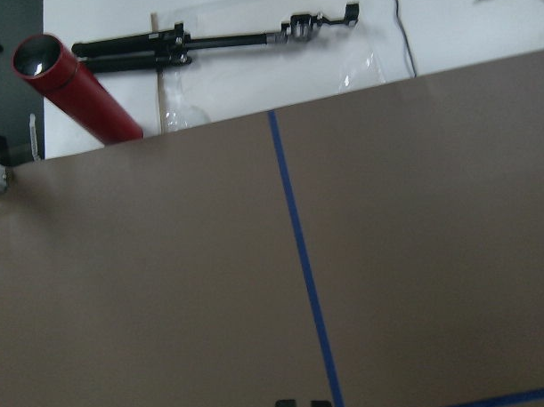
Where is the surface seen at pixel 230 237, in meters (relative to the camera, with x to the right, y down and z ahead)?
(-0.051, 0.042, 0.506)

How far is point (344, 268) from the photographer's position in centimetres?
47.8

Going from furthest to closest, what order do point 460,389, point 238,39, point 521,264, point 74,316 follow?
1. point 238,39
2. point 74,316
3. point 521,264
4. point 460,389

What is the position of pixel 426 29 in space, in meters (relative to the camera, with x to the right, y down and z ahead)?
(0.254, -0.287, 0.680)

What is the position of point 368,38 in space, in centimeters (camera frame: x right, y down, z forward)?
(16.0, -27.4, 68.6)

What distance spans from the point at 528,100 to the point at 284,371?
442 mm

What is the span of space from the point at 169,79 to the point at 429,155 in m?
0.444

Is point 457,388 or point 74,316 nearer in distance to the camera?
point 457,388

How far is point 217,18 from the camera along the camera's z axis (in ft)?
2.396

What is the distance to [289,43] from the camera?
0.700 meters

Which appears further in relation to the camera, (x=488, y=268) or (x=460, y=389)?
(x=488, y=268)

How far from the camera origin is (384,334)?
0.453 meters

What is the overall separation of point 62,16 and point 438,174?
0.723 meters

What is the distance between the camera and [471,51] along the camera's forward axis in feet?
2.156

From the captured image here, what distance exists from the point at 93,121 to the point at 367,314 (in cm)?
42.8

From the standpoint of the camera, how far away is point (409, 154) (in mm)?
510

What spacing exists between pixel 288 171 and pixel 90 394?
0.348 metres

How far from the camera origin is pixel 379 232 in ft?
1.594

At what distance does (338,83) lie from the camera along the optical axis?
66.6 centimetres

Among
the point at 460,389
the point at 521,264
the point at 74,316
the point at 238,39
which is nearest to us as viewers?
the point at 460,389

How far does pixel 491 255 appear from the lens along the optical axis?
463 millimetres

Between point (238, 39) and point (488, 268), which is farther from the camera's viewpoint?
point (238, 39)

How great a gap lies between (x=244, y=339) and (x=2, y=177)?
0.396 m
